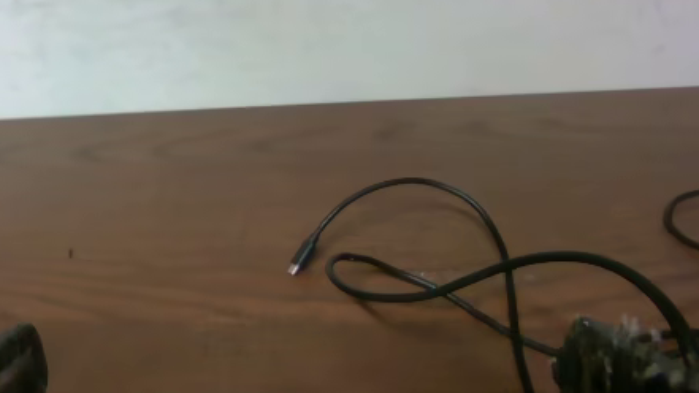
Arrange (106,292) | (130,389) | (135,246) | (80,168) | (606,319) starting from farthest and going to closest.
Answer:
1. (80,168)
2. (135,246)
3. (106,292)
4. (606,319)
5. (130,389)

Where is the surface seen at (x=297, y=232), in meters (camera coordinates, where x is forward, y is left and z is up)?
(0.409, 0.042, -0.028)

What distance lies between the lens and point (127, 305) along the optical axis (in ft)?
1.128

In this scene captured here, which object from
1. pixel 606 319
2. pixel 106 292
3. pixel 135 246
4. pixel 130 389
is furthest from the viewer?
pixel 135 246

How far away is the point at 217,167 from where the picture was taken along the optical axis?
50.1cm

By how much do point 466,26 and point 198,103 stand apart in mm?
323

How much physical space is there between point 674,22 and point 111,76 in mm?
631

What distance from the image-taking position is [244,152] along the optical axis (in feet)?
1.720

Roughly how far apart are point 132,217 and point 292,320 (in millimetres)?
194

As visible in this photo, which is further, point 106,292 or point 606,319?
point 106,292

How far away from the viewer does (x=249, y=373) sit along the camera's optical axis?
0.297 meters

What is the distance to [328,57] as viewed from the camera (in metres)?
0.588

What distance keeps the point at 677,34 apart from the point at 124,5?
60.2 cm

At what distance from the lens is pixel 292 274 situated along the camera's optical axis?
0.368 meters

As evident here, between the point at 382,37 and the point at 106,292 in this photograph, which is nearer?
the point at 106,292

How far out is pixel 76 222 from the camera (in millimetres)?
428

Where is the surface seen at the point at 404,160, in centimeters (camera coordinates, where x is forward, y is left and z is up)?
(49.8, -5.1, 3.4)

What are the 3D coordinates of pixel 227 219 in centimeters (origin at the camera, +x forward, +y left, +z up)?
(42.6, 10.3, -1.9)

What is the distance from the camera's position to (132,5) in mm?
554

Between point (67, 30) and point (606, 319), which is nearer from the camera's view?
point (606, 319)

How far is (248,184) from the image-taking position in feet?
1.549

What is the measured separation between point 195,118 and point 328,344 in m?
0.386

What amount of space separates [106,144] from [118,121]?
0.066m
